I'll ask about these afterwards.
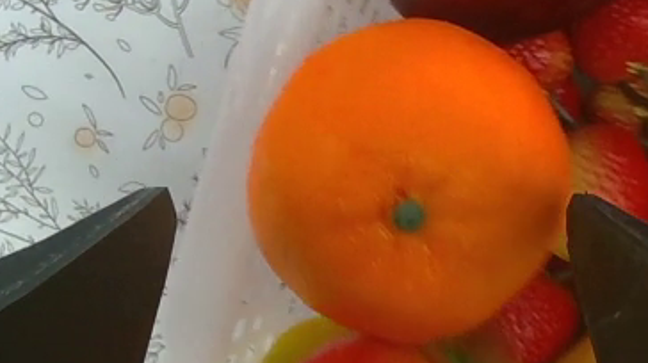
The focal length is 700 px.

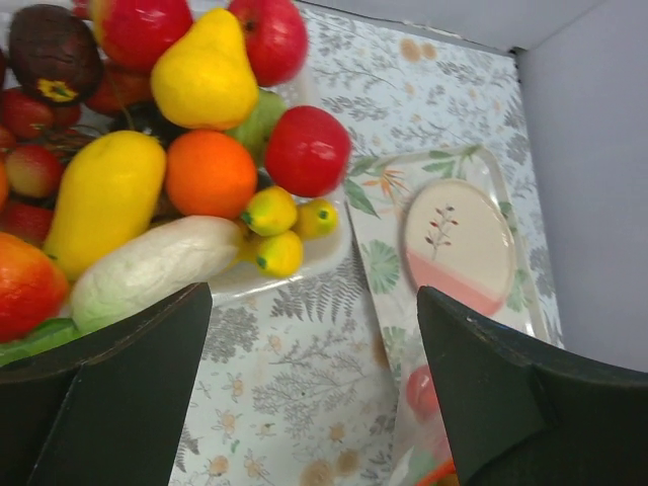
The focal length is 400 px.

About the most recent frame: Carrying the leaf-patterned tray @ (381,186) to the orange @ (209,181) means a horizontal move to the left in the frame.
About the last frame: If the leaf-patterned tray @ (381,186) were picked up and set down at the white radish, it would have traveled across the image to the left.
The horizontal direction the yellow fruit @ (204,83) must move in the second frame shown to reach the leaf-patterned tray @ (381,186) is right.
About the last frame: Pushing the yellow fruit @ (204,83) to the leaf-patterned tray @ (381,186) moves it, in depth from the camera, farther
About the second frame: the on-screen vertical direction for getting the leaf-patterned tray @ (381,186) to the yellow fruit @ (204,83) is up
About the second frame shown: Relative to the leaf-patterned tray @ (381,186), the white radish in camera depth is closer.
